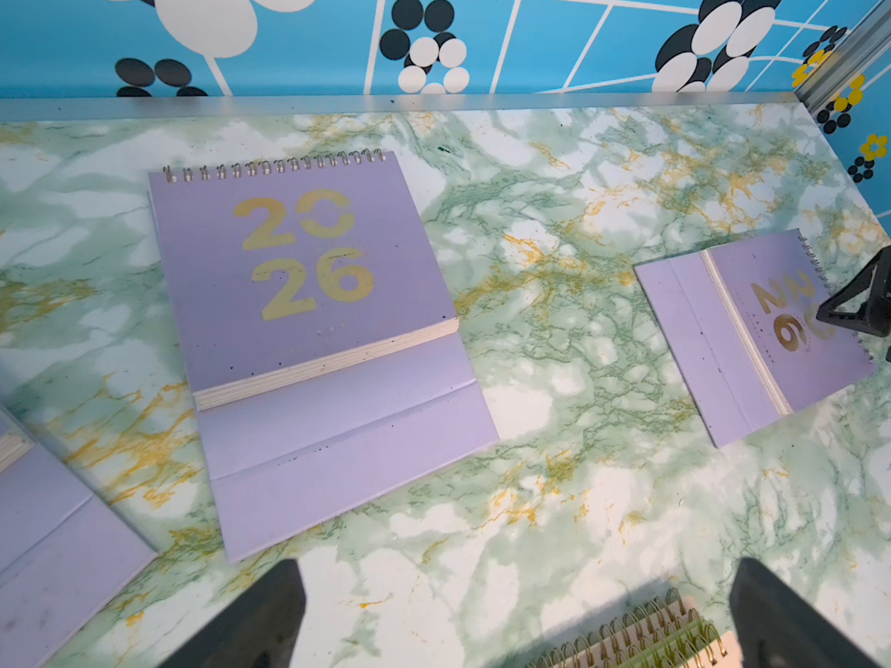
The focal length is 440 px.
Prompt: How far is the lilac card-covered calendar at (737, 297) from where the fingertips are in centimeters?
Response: About 38.6 centimetres.

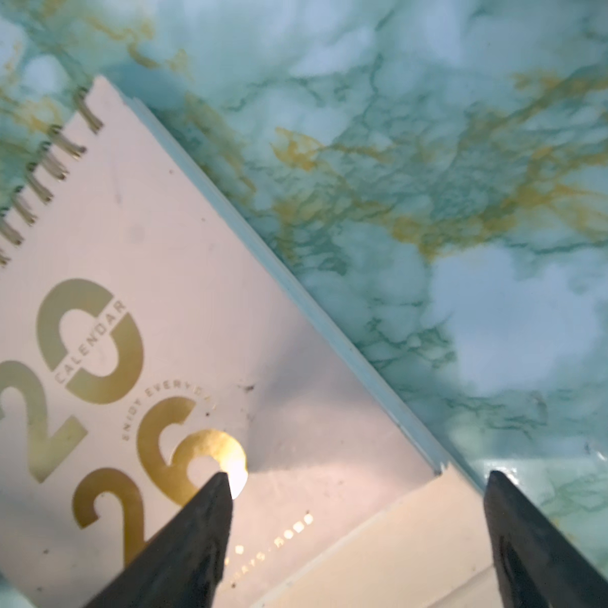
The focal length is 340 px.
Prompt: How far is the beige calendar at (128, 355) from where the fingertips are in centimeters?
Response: About 7.8 centimetres.

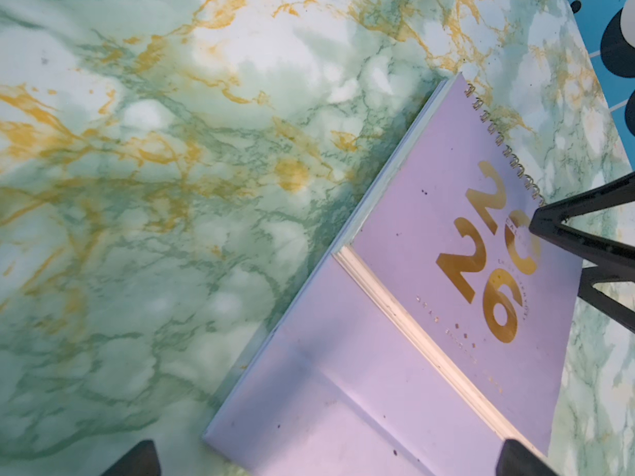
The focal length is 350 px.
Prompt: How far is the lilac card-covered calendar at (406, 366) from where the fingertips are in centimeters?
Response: About 6.9 centimetres.

